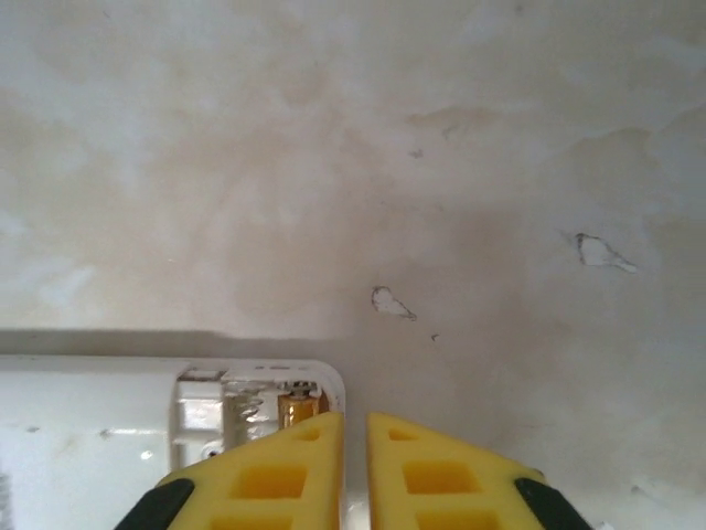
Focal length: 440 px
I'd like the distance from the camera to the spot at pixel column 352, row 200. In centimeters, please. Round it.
10
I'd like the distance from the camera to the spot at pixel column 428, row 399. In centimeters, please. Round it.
11
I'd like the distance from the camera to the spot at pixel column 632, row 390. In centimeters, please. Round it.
11
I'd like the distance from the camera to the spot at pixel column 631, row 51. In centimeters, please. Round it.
10
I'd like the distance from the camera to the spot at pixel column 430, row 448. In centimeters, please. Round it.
7
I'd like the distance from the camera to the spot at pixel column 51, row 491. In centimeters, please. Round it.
9
